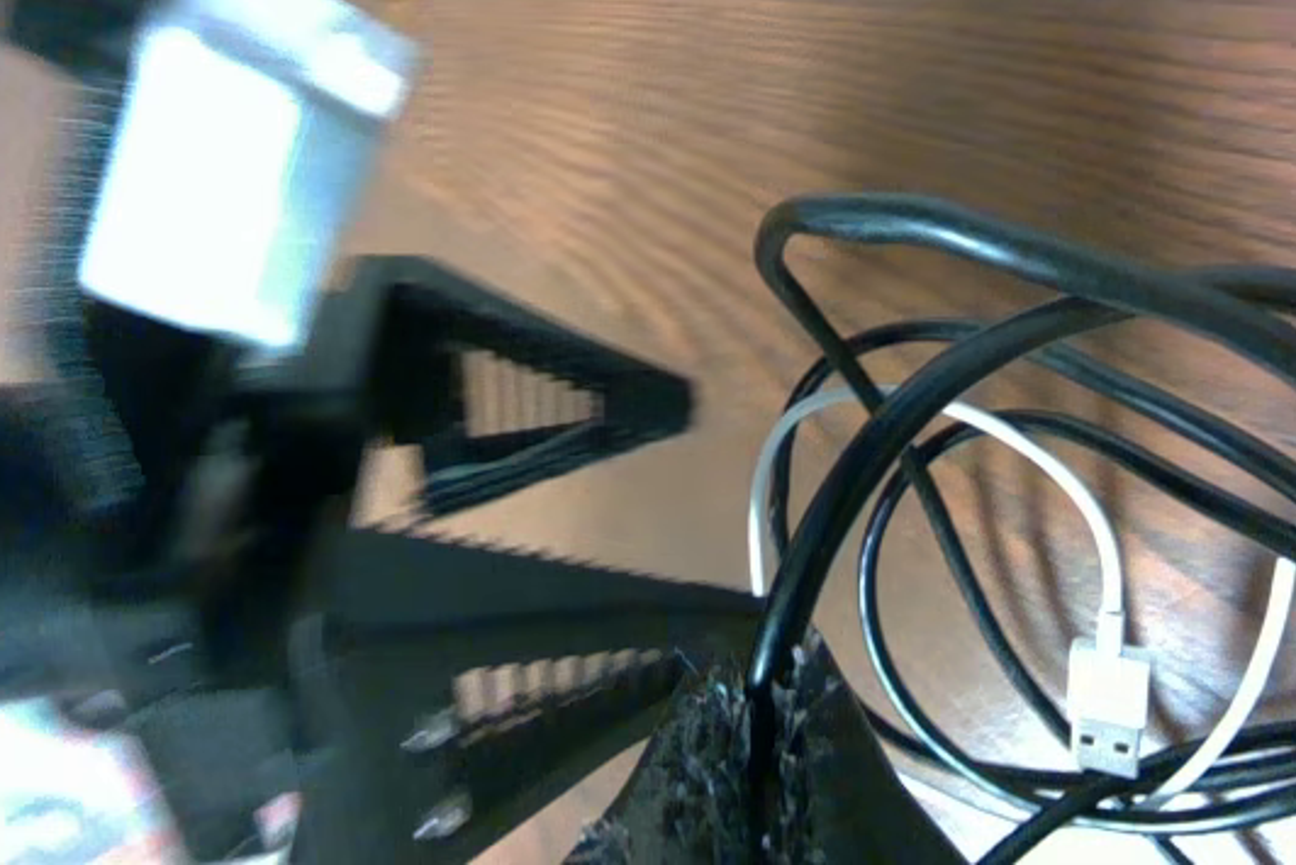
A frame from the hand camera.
length estimate for the small white plug: 0.027 meters
the small white plug depth value: 0.184 meters
